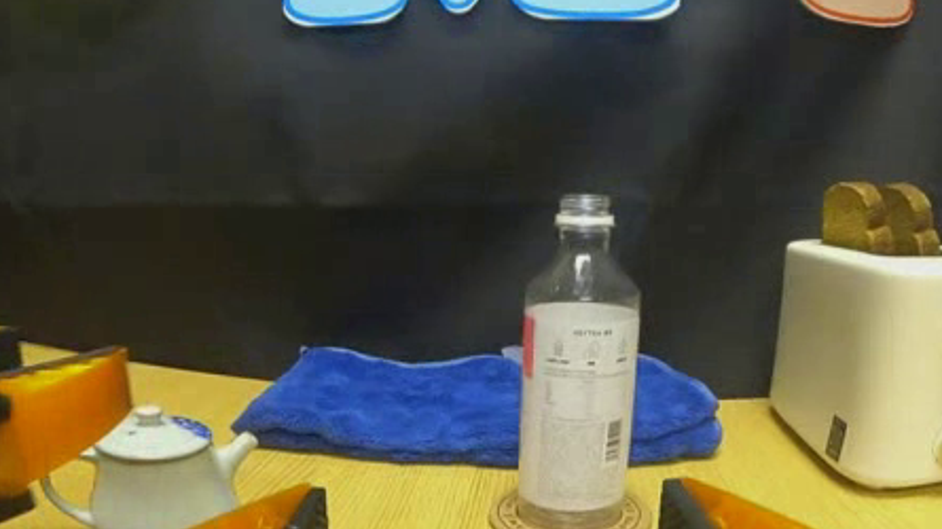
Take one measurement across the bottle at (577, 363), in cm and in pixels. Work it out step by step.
Real size: about 5.2 cm
Opposite edges: (523, 362), (633, 365)
Size in pixels = sqrt((633 - 523)^2 + (365 - 362)^2) = 110 px
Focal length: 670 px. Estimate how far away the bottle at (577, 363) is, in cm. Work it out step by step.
Distance = focal length * real size / size in pixels = 670 * 5.2 / 110 = 31.7 cm
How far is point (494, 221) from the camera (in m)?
0.547
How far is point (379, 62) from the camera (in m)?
0.547
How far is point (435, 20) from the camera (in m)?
0.547
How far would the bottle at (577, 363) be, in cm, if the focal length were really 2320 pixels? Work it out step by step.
Distance = focal length * real size / size in pixels = 2320 * 5.2 / 110 = 109.7 cm
